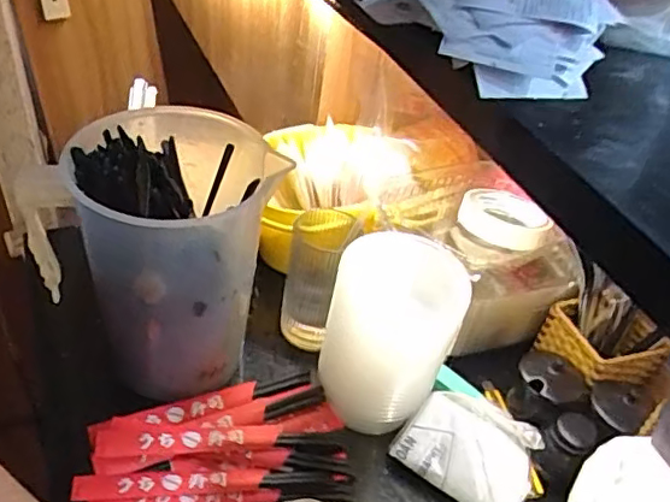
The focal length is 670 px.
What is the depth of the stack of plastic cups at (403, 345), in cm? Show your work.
Opposite edges: (420, 236), (356, 431)
Real size: about 18.5 cm
Apparent size = sqrt((420 - 356)^2 + (431 - 236)^2) = 205 px
Depth = focal length * real size / apparent size = 670 * 18.5 / 205 = 60.5 cm
